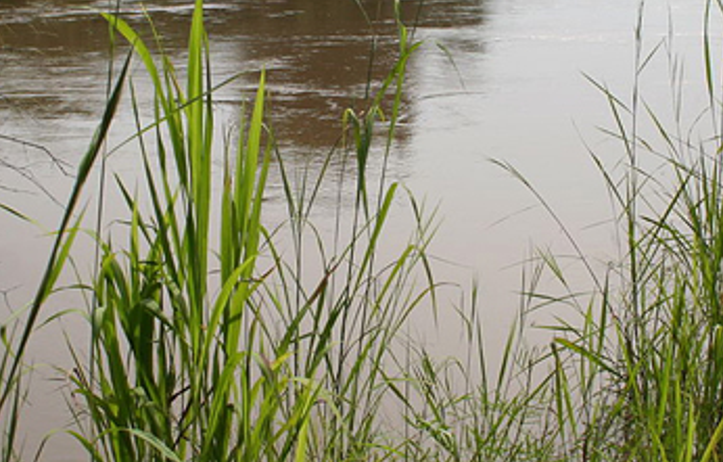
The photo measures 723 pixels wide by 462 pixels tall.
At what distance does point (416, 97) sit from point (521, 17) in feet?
13.7

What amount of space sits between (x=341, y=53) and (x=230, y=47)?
3.13 ft

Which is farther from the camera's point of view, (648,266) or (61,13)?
(61,13)

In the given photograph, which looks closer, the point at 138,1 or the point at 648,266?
the point at 648,266

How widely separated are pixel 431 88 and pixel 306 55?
1392 millimetres

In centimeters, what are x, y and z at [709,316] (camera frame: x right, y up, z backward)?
(63, -15, -209)

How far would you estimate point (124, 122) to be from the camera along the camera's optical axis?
6237 millimetres

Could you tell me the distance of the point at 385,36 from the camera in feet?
31.2

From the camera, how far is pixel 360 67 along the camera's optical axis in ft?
26.5

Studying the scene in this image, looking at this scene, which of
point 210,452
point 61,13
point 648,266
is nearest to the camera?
point 210,452

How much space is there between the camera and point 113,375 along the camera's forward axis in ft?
4.52

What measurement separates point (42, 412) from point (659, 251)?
1938 millimetres

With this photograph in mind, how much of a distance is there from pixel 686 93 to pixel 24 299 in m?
5.06

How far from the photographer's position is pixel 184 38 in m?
9.45

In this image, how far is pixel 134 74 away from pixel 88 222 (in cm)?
296

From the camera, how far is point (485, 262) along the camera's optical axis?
13.3 ft

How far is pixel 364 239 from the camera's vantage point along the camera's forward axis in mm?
4238

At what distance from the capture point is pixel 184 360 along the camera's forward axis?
140cm

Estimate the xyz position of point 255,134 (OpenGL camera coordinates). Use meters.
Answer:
(-0.13, 0.12, -1.42)

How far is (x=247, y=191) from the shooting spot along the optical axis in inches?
54.7

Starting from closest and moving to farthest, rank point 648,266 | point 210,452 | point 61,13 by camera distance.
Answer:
1. point 210,452
2. point 648,266
3. point 61,13

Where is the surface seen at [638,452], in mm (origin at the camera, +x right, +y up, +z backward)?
(463, -368, -1945)
